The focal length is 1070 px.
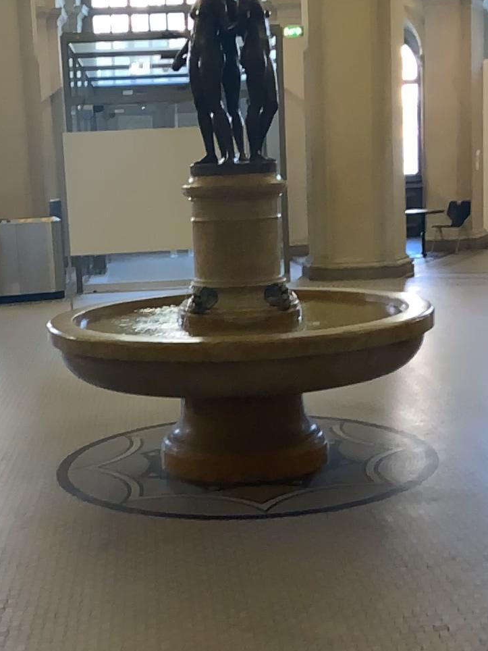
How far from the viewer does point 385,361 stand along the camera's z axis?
4.92m

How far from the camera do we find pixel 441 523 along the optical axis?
450 cm

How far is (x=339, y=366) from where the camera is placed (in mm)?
4798

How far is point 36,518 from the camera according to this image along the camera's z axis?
4692 millimetres

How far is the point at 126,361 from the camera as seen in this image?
4870 millimetres

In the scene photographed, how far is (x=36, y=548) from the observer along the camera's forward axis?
14.2 feet

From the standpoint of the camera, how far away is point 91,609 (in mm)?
3735

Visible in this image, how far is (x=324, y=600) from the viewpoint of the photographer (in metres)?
3.78

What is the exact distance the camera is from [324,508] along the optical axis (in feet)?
15.6
